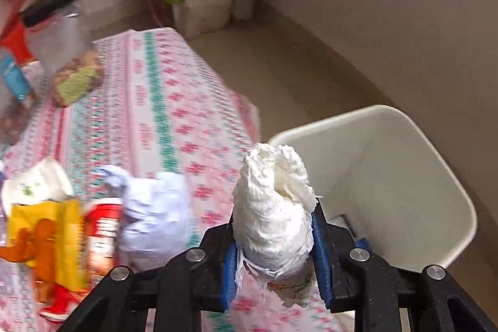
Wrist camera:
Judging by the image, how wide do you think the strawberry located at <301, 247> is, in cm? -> strawberry not found
Find a crumpled white tissue wad and give the pixel. -> <272, 214>
Do you have the desk in sight? -> yes
Does the photo show a white bin? -> yes
